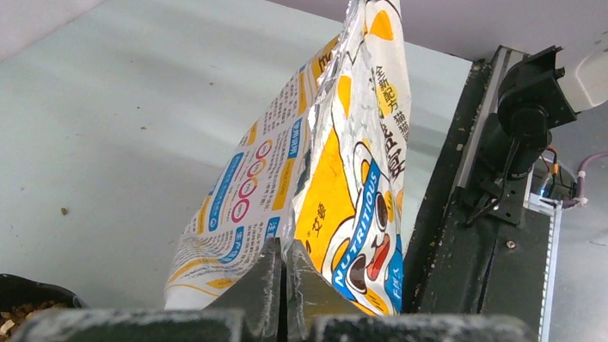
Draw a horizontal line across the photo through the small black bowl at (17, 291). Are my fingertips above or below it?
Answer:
Above.
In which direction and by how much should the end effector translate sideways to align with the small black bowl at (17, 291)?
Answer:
Left 243 mm.
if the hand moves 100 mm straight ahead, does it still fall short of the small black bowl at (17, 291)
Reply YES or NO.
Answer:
NO.
